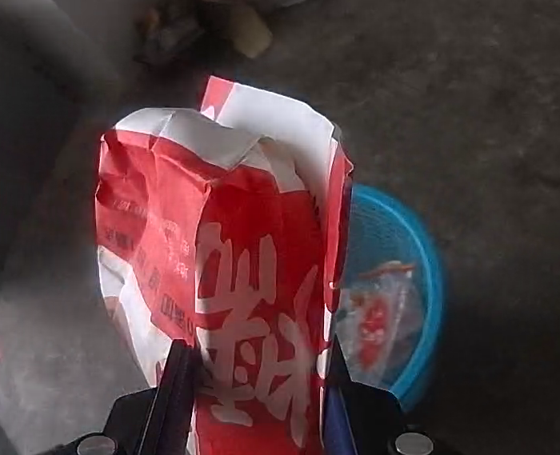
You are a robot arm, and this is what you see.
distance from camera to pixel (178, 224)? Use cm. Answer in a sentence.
The camera is separated from pixel (178, 224) by 11.5 centimeters.

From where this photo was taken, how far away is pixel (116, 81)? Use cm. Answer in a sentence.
The depth of pixel (116, 81) is 120.6 centimeters.

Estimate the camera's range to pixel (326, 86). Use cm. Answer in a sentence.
From where the picture was taken, pixel (326, 86) is about 86.6 centimeters away.

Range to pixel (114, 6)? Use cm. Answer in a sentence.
The range from the camera to pixel (114, 6) is 111.6 centimeters.

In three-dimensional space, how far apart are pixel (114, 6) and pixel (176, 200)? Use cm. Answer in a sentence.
Pixel (114, 6) and pixel (176, 200) sit about 121.2 centimeters from each other.

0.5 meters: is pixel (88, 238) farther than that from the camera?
Yep

